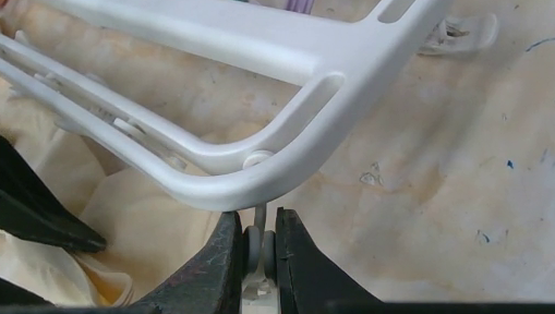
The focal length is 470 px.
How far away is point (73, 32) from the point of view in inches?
13.30

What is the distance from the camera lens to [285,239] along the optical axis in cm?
11.4

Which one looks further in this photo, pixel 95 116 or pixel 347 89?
pixel 95 116

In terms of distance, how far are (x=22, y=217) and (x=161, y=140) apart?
9.4 cm

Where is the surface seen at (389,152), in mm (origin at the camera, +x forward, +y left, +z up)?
(230, -55, 2)

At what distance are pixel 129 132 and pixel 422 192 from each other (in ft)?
0.44

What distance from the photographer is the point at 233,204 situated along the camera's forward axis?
0.13 m

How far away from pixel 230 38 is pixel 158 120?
0.133ft

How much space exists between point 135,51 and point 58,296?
0.517 feet

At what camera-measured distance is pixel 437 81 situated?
0.746ft

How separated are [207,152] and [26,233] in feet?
0.40

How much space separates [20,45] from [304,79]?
0.16 m

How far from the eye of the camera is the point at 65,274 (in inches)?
9.28

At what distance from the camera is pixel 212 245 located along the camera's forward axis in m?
0.11

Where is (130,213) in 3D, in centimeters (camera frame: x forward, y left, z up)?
(25.3, 7.9, -3.0)

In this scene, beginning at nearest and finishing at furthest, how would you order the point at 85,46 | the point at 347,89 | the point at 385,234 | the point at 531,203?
1. the point at 347,89
2. the point at 531,203
3. the point at 385,234
4. the point at 85,46

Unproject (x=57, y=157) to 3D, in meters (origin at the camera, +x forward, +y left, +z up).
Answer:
(0.264, 0.123, 0.000)

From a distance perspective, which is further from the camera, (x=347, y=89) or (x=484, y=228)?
(x=484, y=228)

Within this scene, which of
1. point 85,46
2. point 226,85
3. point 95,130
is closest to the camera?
point 95,130

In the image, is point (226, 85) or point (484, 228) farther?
point (226, 85)

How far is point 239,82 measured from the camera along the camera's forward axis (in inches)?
10.73

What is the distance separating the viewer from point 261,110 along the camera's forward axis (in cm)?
26.3

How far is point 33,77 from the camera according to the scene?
0.20 m
